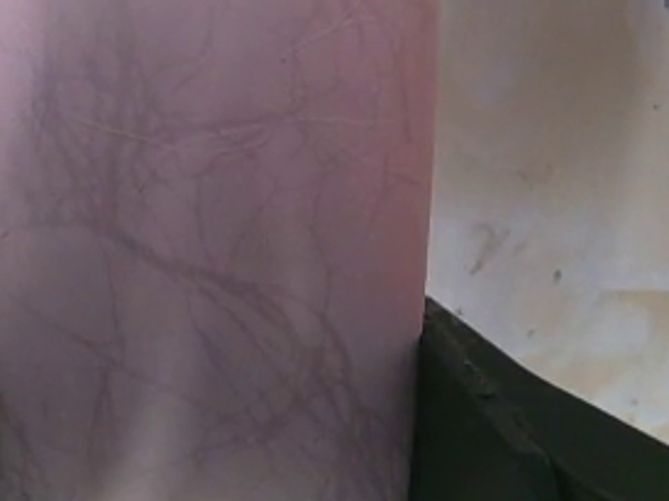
Of the point at 665,460 and the point at 579,279, is the latter farther from the camera?
(A) Yes
(B) No
(A) Yes
Is it the case that the point at 206,316 is closer to the camera than the point at 526,314?
(A) Yes
(B) No
(A) Yes
How much distance separates the camera from the point at 50,402?
(A) 11 cm
(B) 24 cm
(A) 11 cm
the depth at the point at 106,179?
(A) 45 cm
(B) 22 cm
(C) 11 cm
(C) 11 cm
Give me the depth of the point at 201,235.
(A) 5 cm
(B) 11 cm
(B) 11 cm
